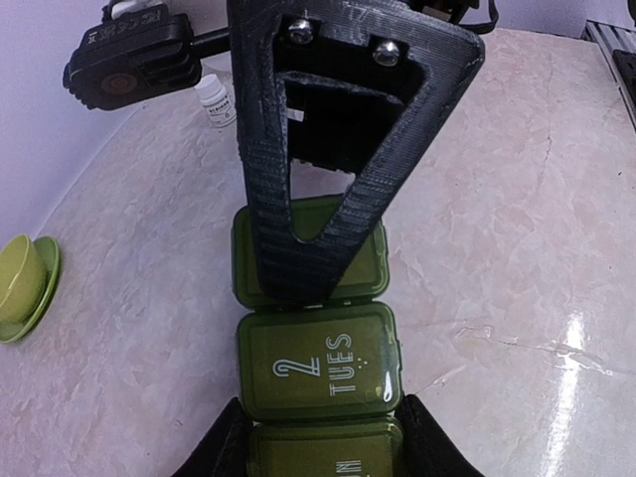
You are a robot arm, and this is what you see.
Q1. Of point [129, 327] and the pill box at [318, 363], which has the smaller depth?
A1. pill box at [318, 363]

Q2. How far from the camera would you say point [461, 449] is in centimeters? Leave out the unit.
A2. 15

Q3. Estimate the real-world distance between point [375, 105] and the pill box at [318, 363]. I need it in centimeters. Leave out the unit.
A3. 7

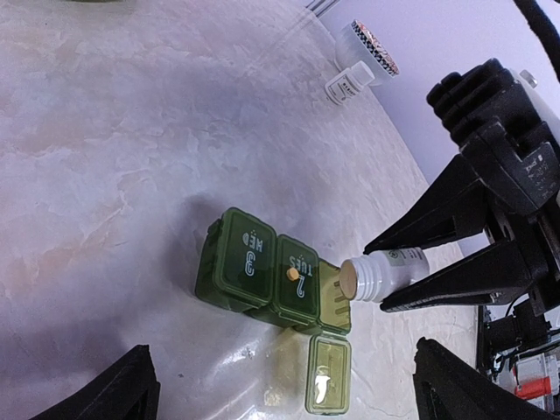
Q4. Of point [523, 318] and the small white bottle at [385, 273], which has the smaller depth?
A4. small white bottle at [385, 273]

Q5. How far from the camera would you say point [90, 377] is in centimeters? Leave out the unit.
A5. 8

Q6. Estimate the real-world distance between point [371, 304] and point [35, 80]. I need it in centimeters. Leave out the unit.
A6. 26

